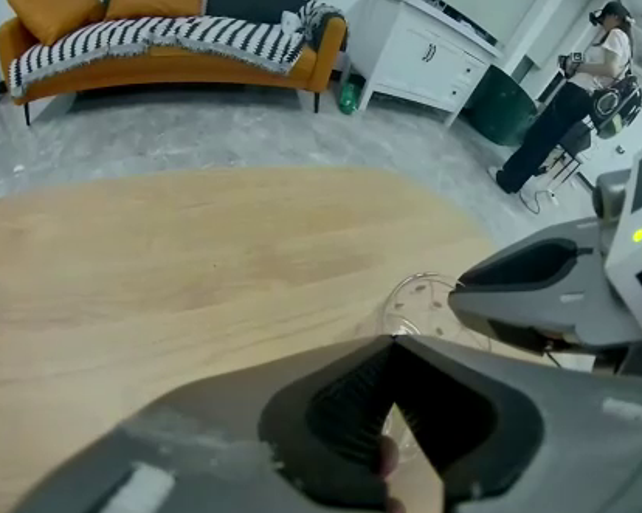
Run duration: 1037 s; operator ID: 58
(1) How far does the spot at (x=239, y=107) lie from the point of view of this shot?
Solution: Approximately 106.3 centimetres.
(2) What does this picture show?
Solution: A robot-style gripper is held over a light wooden table with a clear round container on it, in a room with a sofa, a white cabinet and a person standing in the background.
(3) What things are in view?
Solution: Grey grippers, a table, a clear container, a sofa with cushions and a striped throw, a white cabinet, a dark green bin and a person.
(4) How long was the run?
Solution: The run lasted 1037 s.
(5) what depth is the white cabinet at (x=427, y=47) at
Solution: I'd estimate 96.0 centimetres.
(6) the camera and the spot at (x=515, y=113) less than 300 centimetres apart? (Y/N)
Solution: Y.
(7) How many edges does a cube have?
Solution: Twelve edges
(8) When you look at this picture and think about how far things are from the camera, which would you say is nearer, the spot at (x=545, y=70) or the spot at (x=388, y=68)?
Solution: The spot at (x=388, y=68), I think.
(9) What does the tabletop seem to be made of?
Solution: Light-coloured wood
